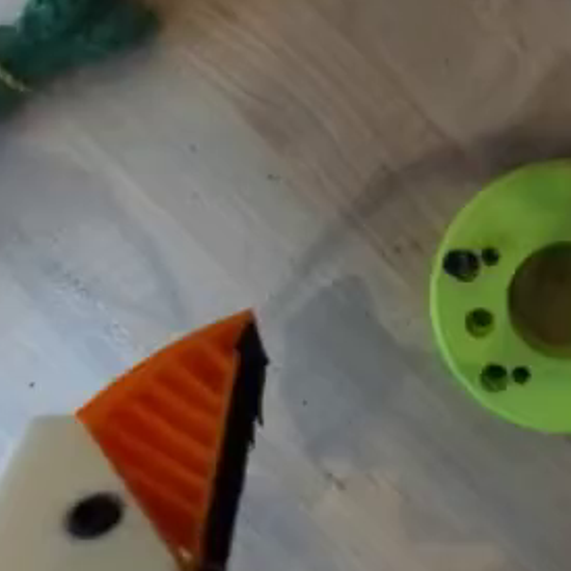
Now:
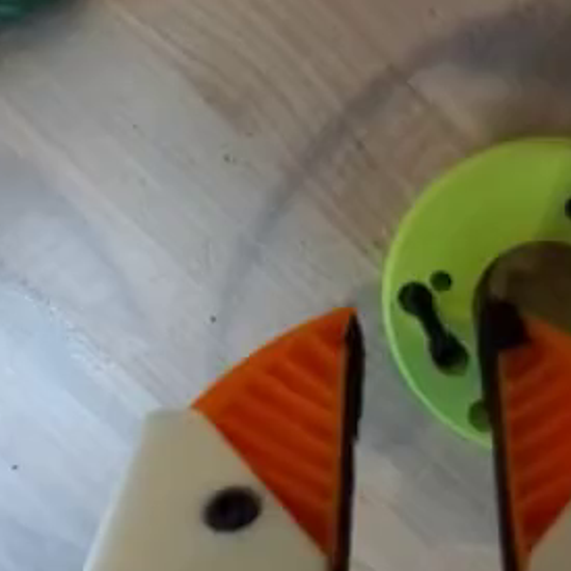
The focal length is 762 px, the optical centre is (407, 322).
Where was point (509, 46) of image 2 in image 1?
[508, 92]
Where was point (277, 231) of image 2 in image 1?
[309, 238]
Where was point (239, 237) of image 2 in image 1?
[276, 243]
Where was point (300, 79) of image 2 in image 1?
[336, 113]
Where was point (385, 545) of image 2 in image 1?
[390, 522]
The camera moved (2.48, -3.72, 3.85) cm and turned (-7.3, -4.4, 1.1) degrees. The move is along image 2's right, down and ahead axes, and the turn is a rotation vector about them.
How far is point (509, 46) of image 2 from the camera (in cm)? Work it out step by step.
Same point in image 1: (508, 92)
Lens distortion: small
Corrected for the turn = (508, 92) rotated by (7.3, 4.4, -1.1) degrees = (569, -25)
Disparity in y = -25 - 46 = -71 px
Pixels from centre = -25 - 322 = -347 px
Depth = (focal length * move down - pixels from centre * move ahead) / disparity = (762 * (-3.72) - (-347) * 3.85) / (-71) = (-2834.64 - (-1335.95)) / (-71) = -1498.69 / (-71) = 21.1 cm
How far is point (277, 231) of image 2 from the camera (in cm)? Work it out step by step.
Same point in image 1: (309, 238)
Lens distortion: small
Corrected for the turn = (309, 238) rotated by (7.3, 4.4, -1.1) degrees = (364, 140)
Disparity in y = 140 - 231 = -91 px
Pixels from centre = 140 - 322 = -182 px
Depth = (focal length * move down - pixels from centre * move ahead) / disparity = (762 * (-3.72) - (-182) * 3.85) / (-91) = (-2834.64 - (-700.7)) / (-91) = -2133.94 / (-91) = 23.4 cm
